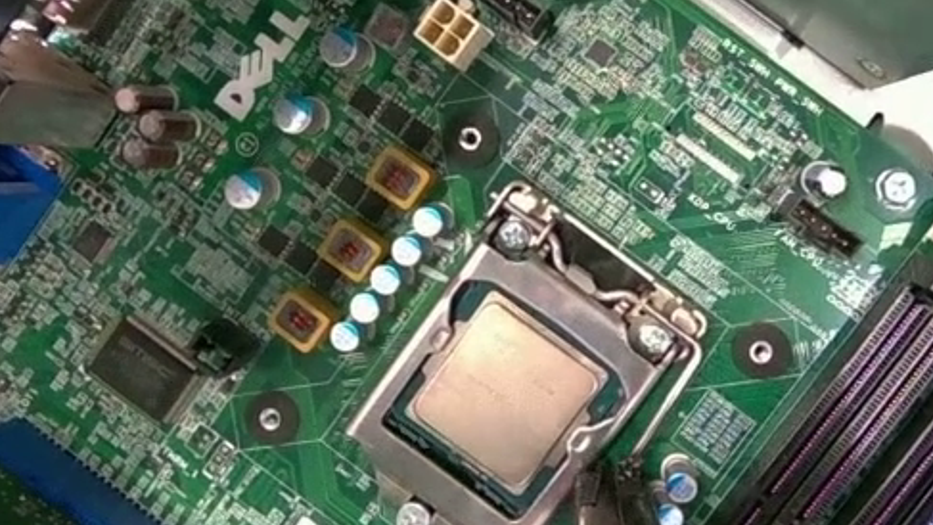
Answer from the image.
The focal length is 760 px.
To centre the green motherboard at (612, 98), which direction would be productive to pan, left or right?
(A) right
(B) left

A

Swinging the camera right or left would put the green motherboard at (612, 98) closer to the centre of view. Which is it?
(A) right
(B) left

A

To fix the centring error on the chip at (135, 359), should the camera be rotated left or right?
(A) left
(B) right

A

